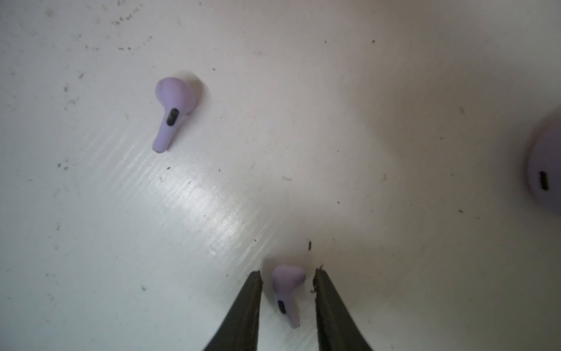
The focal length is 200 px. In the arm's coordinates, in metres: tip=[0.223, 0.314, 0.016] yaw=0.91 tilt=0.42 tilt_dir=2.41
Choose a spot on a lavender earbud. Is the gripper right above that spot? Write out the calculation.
Lavender earbud: pixel (176, 96)
Where the gripper would land: (284, 277)
Offset right in the image ≈ -0.046 m
Offset up in the image ≈ 0.080 m
Image right, in the arm's axes = (cos(yaw), sin(yaw)) = (cos(0.91), sin(0.91)) = (0.614, 0.790)
Image up, in the arm's axes = (-sin(yaw), cos(yaw)) = (-0.790, 0.614)
Move = offset right · image right + offset up · image up = -0.046 · (0.614, 0.790) + 0.080 · (-0.790, 0.614) = (-0.091, 0.013) m
Target = tip + move = (0.223, 0.314) + (-0.091, 0.013) = (0.132, 0.327) m
Length of the move = √((-0.091)² + 0.013²) = 0.092 m
Lined up (within 0.02 m)? 0.092 ≥ 0.02, so no
